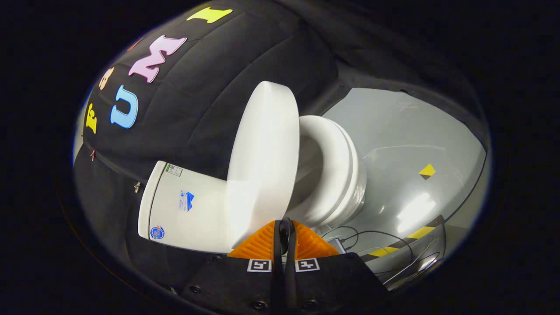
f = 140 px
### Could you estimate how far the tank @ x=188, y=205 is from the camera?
361 mm

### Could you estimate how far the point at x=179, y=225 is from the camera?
290 mm

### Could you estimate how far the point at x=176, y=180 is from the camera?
392 mm

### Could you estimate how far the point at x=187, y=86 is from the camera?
506 mm

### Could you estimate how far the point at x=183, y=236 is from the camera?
273 mm

